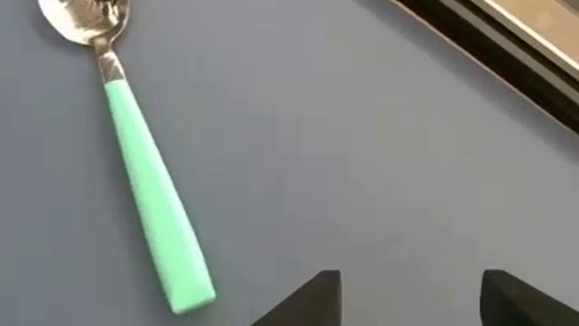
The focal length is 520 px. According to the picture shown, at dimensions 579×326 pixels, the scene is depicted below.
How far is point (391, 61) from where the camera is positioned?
11.04 inches

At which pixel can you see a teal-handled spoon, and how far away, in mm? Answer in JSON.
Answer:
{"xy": [130, 165], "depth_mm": 241}

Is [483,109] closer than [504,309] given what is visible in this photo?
No

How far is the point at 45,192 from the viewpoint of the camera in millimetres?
245

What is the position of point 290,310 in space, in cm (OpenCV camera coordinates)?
(0.0, 2.4, 8.3)

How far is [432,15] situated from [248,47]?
0.335ft

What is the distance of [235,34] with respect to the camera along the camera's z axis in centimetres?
28.3

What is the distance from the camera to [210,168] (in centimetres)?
25.2

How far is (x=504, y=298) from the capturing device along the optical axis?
87 millimetres

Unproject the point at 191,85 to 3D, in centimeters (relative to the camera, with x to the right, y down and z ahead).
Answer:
(-4.6, -3.7, 26.9)

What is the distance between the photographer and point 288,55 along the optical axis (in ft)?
0.915

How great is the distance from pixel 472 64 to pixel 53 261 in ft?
0.740

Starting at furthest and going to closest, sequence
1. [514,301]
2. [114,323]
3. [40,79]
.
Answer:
1. [40,79]
2. [114,323]
3. [514,301]

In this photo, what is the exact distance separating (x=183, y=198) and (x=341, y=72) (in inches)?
4.03

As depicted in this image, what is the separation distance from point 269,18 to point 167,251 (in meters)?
0.136

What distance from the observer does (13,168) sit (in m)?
0.249

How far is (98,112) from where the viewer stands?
262 mm

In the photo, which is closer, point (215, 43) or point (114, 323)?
point (114, 323)
